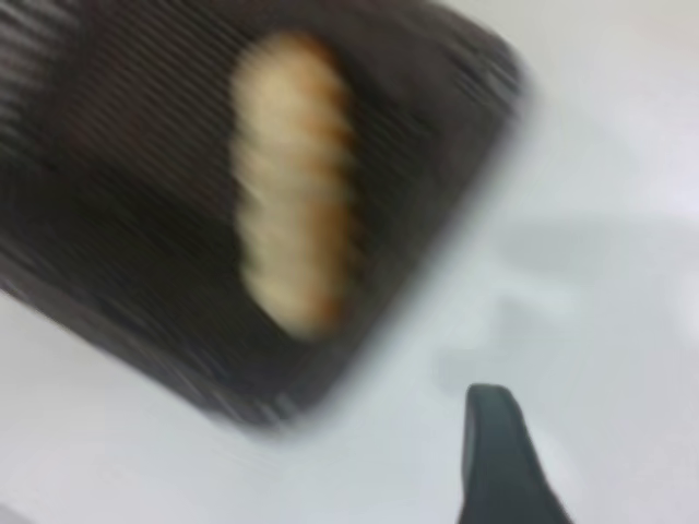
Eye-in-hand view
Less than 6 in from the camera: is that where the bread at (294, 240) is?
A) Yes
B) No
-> B
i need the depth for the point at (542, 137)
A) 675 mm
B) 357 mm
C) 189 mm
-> B
